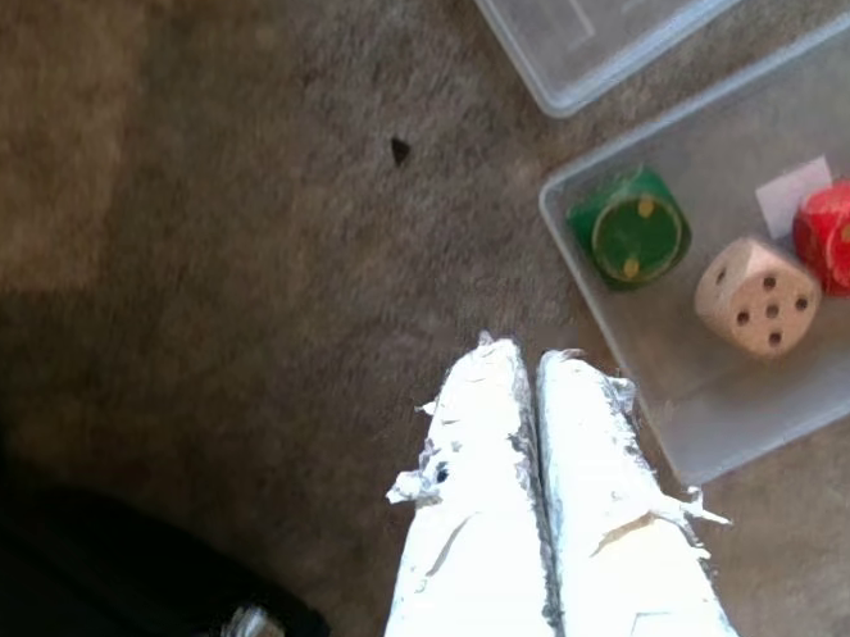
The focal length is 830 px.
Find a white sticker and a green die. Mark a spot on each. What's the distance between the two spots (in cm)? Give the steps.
White sticker: pixel (782, 192), depth ~ 45.3 cm
Green die: pixel (628, 224), depth ~ 41.1 cm
Difference across the image ~ 9.8 cm
Depth difference = 45.3 - 41.1 = 4.2 cm
Distance = sqrt(difference across the image**2 + depth difference**2) = sqrt(9.8**2 + 4.2**2) = 10.7 cm
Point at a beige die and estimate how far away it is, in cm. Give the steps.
Pixel: (759, 289)
Edge pixels: (708, 269), (808, 328)
Apparent size = sqrt((808 - 708)**2 + (328 - 269)**2) = 116 px
Physical size ~ 6.1 cm
Distance from the camera = focal length * physical size / apparent size = 830 * 6.1 / 116 = 43.6 cm
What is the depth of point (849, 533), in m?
0.542
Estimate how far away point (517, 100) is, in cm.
44.3
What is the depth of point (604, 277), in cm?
42.5
